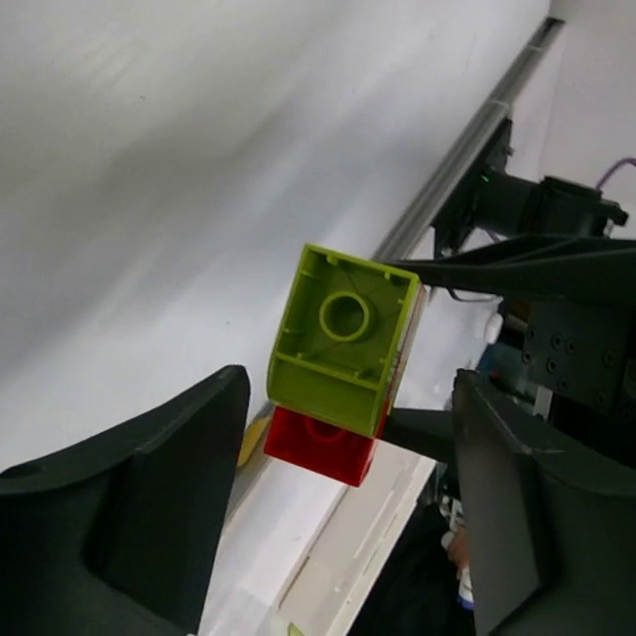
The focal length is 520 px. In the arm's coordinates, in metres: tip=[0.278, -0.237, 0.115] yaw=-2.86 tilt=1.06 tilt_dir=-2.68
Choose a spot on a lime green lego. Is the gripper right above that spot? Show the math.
Lime green lego: pixel (346, 325)
Going straight down, the gripper lands at: (97, 273)
Offset right in the picture ≈ 0.006 m
Offset up in the picture ≈ 0.016 m, after correcting for the viewing angle (in raw pixels, the point is below the landing spot)
Picture right, in the arm's axes = (cos(yaw), sin(yaw)) = (cos(-2.86), sin(-2.86)) = (-0.961, -0.278)
Picture up, in the arm's axes = (-sin(yaw), cos(yaw)) = (0.278, -0.961)
Move = offset right × picture right + offset up × picture up = 0.006 × (-0.961, -0.278) + 0.016 × (0.278, -0.961) = (-0.001, -0.017) m
Goal = tip + move = (0.278, -0.237) + (-0.001, -0.017) = (0.277, -0.254) m
Distance to move = √((-0.001)² + (-0.017)²) = 0.017 m
Lined up (within 0.02 m)? 0.017 < 0.02, so yes
